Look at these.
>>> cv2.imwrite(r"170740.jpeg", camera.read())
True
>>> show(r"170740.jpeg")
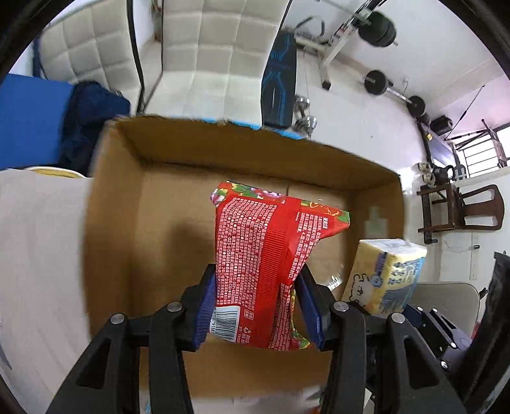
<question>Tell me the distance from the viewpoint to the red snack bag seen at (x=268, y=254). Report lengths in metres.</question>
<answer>0.099 m</answer>
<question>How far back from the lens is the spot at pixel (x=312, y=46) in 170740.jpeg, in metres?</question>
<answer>1.232 m</answer>
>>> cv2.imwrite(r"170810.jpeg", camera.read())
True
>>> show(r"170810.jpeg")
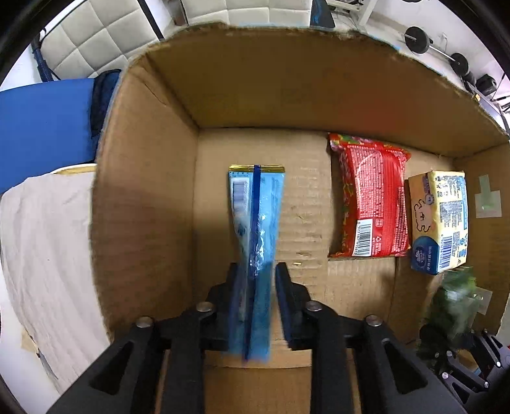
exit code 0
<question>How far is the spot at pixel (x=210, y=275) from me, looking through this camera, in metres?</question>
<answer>0.160 m</answer>
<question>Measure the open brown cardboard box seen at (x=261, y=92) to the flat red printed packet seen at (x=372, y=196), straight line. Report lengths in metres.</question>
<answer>0.109 m</answer>
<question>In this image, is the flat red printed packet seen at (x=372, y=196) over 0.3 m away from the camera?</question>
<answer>no</answer>
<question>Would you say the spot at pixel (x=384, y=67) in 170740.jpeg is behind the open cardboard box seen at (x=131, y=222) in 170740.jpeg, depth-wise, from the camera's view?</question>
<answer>yes</answer>
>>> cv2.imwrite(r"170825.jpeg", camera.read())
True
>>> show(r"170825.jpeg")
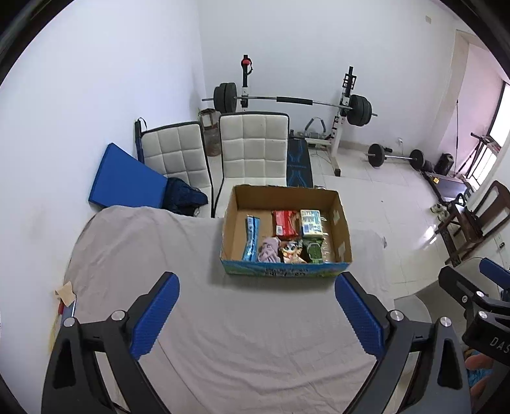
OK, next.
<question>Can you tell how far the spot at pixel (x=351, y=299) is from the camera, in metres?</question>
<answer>0.086 m</answer>
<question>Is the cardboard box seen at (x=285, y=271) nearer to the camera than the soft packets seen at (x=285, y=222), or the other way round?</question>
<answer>the cardboard box</answer>
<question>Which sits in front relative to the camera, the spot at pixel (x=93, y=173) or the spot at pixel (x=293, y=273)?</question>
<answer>the spot at pixel (x=293, y=273)</answer>
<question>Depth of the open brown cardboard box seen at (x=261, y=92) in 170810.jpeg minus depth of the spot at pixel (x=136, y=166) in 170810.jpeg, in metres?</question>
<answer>0.024 m</answer>
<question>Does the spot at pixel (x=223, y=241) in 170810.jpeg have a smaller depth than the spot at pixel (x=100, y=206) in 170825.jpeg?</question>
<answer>yes</answer>
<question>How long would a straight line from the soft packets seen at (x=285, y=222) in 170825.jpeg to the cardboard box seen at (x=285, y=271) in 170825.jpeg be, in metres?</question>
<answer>0.168 m</answer>
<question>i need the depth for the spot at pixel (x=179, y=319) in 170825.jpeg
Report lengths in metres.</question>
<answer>0.434 m</answer>
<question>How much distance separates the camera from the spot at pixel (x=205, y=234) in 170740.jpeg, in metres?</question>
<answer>0.224 m</answer>
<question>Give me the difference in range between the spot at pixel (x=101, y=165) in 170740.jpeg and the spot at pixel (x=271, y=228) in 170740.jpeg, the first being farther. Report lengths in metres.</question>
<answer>0.022 m</answer>
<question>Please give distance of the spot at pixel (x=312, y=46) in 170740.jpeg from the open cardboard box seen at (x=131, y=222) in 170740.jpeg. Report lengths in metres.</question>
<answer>1.836 m</answer>
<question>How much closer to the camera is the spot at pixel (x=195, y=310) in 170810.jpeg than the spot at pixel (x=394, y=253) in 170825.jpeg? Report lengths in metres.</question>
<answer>1.203 m</answer>
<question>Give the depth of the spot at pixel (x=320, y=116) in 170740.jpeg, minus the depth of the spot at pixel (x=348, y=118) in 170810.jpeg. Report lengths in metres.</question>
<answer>1.056 m</answer>
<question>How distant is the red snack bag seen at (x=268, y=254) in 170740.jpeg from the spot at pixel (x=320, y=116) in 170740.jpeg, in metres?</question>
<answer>1.326 m</answer>
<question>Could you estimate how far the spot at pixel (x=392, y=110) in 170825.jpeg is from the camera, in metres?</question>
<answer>1.726 m</answer>
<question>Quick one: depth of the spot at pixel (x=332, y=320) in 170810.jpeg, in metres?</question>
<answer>0.062 m</answer>
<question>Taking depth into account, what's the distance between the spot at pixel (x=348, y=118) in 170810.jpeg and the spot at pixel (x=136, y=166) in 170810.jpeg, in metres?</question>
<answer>0.148 m</answer>
